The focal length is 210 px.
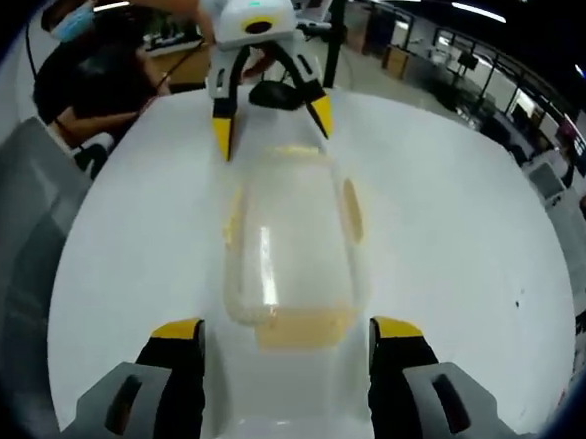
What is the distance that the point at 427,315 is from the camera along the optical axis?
0.483 ft

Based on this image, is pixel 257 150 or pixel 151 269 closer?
pixel 151 269

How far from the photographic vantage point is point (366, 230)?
0.636 ft

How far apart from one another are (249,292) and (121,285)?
12.1 centimetres

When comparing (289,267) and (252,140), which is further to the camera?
(252,140)

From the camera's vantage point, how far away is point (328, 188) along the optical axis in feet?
0.722

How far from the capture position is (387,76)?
3316 millimetres

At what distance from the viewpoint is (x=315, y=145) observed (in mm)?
265

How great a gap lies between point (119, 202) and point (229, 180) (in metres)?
0.140

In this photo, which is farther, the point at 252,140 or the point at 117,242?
the point at 252,140

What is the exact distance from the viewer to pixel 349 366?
12.4 centimetres

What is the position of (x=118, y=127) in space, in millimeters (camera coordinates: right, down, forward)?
(-574, -309, 469)

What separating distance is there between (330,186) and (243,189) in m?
0.092

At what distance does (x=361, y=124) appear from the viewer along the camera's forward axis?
31.9 centimetres

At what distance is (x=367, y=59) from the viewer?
372.3 cm

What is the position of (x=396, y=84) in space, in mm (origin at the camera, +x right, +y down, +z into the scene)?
(2000, -2568, 3063)

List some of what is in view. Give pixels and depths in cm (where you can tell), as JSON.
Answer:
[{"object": "container", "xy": [293, 244], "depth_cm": 17.8}, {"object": "person", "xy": [93, 76]}, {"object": "chair", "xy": [13, 234]}]

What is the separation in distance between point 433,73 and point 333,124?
5.051m
